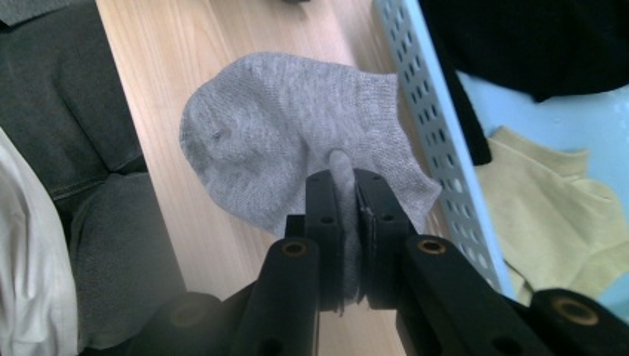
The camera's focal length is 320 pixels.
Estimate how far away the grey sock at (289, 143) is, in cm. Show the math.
Real span ≈ 10.9 cm
Opposite edges: (183, 148), (407, 139)
Apparent span = sqrt((407 - 183)^2 + (148 - 139)^2) = 224 px
Depth = focal length * real span / apparent span = 320 * 10.9 / 224 = 15.6 cm
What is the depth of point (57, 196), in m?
0.33
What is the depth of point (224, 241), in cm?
24.6
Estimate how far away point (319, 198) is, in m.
0.09
